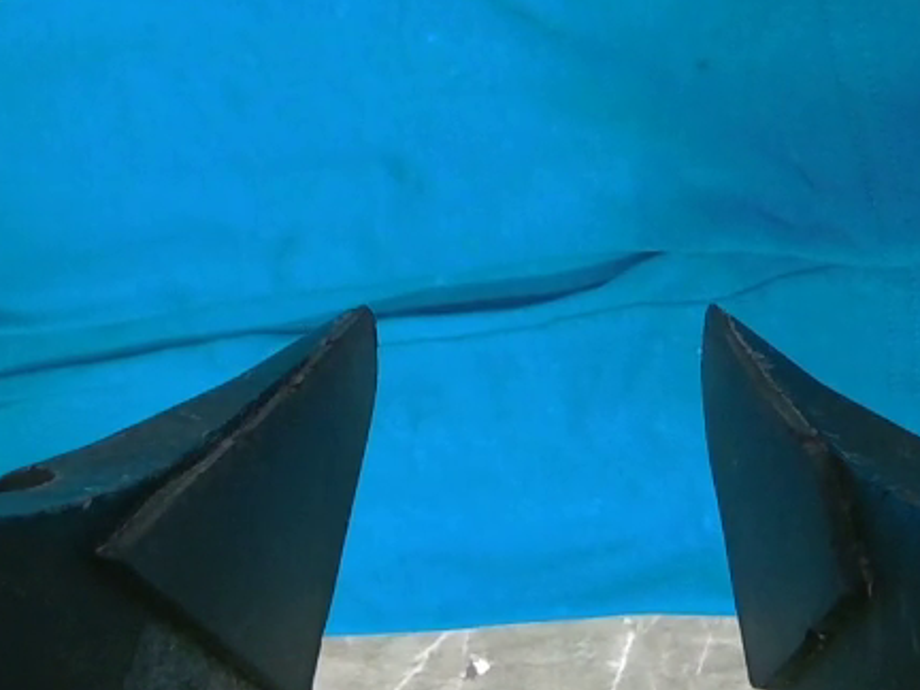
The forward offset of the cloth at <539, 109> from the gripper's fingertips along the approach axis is 0.081 metres.
